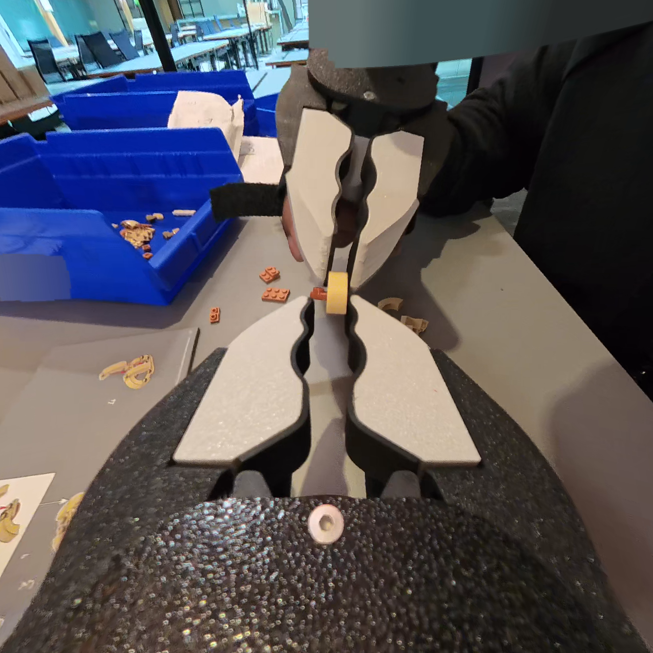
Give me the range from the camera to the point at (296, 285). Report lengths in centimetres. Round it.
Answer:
30 centimetres
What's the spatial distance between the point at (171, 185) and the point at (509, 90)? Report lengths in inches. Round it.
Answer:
16 inches
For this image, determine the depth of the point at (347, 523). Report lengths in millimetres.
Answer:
50 millimetres
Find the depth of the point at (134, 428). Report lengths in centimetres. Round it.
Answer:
7 centimetres
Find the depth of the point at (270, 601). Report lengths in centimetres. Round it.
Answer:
4 centimetres
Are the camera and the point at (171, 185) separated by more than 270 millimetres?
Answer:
yes
